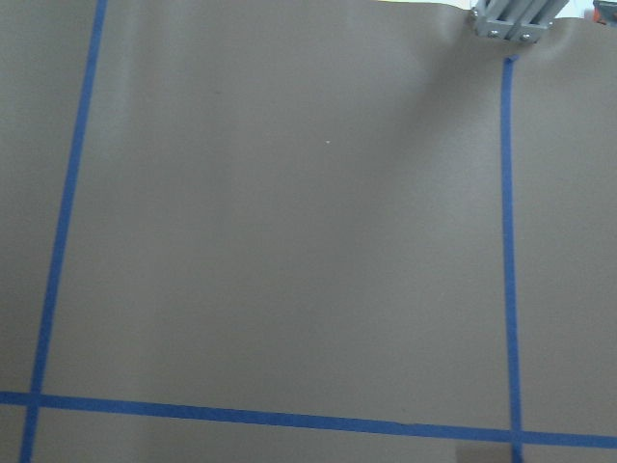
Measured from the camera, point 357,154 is 16 in away.
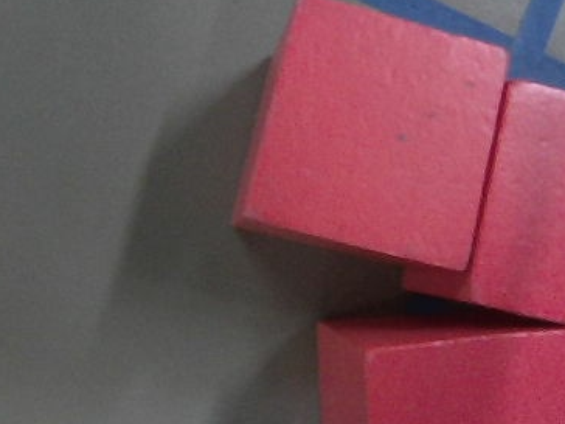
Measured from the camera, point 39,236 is 7 in away.
